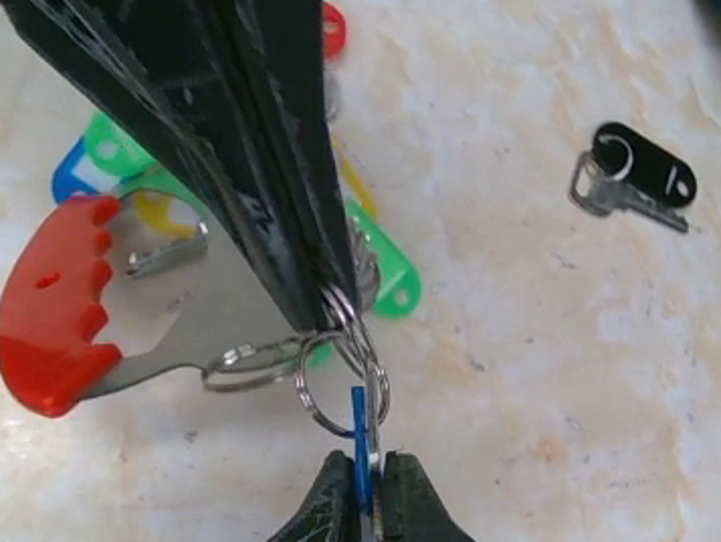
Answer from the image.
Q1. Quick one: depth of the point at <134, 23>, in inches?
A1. 4 in, roughly.

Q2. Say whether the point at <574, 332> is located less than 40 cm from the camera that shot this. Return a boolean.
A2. true

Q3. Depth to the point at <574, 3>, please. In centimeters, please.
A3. Somewhere near 32 cm.

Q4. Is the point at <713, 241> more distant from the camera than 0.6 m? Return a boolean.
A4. false

